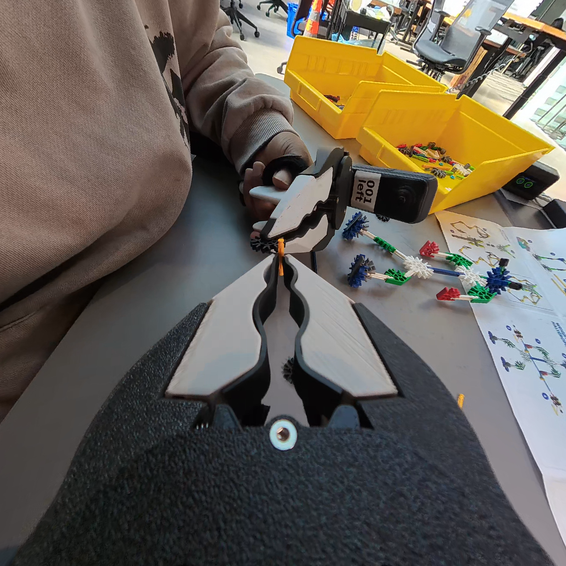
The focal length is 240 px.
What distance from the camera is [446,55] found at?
265.4 cm

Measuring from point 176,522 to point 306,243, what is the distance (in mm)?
174

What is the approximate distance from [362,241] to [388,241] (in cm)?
4.5

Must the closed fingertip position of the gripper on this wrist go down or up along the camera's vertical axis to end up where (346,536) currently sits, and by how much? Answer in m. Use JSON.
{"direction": "down", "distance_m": 0.056}

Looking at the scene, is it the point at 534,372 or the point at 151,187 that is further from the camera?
the point at 534,372

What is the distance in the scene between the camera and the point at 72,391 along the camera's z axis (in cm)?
16.7

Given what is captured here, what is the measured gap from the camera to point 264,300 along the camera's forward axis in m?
0.102

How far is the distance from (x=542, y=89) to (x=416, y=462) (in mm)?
6912

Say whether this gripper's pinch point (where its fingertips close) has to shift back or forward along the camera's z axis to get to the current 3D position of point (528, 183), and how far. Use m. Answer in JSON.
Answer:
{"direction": "forward", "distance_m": 0.359}

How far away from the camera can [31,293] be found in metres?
0.166

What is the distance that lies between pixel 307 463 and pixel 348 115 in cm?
54.5

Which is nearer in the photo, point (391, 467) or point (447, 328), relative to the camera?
point (391, 467)

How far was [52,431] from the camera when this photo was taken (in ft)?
0.504

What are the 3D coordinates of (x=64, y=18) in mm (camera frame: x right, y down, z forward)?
(-125, -151, 136)

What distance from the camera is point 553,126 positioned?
3944mm

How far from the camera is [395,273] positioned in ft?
0.918

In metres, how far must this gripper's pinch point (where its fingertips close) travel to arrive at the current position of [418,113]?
0.535

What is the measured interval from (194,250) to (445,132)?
650 mm

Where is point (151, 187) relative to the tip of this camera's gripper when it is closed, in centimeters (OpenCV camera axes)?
(-11.3, -6.8, 5.1)

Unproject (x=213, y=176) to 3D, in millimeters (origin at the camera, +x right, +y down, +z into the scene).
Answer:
(-99, -152, 339)

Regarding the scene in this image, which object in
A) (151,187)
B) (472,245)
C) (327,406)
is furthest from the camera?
(472,245)

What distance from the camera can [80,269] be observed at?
0.179m

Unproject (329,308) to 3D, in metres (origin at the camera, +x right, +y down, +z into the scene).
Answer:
(0.019, 0.010, 0.094)

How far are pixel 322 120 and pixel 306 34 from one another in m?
2.391

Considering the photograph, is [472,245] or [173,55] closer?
[173,55]

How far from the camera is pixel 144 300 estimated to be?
0.215 metres

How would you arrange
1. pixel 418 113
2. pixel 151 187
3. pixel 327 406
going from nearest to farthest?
pixel 327 406 < pixel 151 187 < pixel 418 113
